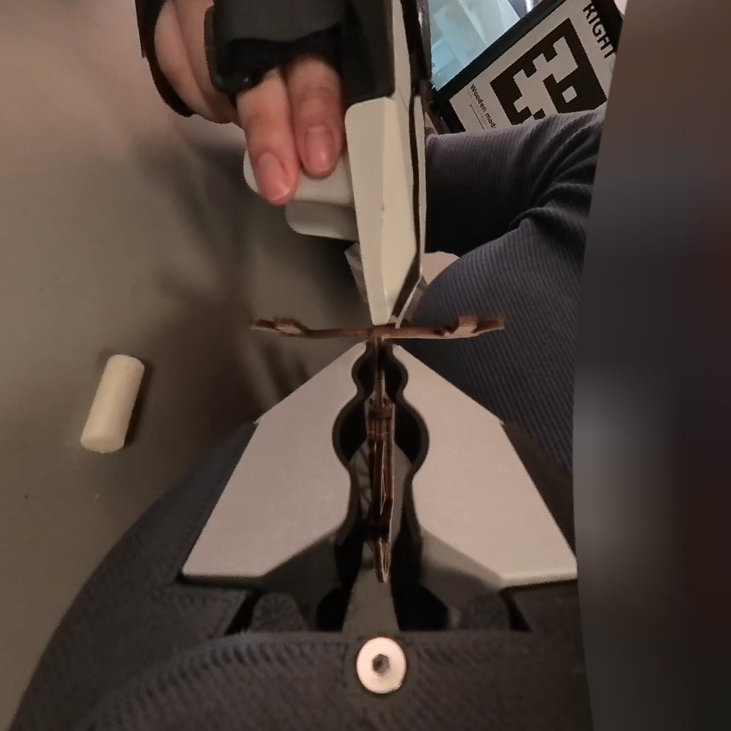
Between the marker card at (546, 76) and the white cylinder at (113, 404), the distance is 36.1 inches.
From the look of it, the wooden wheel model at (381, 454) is 5.8 inches from the camera.
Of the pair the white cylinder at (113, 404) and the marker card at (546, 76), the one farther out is the marker card.
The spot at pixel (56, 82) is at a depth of 6.6 inches.
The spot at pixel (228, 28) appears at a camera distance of 4.8 inches.
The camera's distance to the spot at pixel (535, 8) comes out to 28.7 inches.
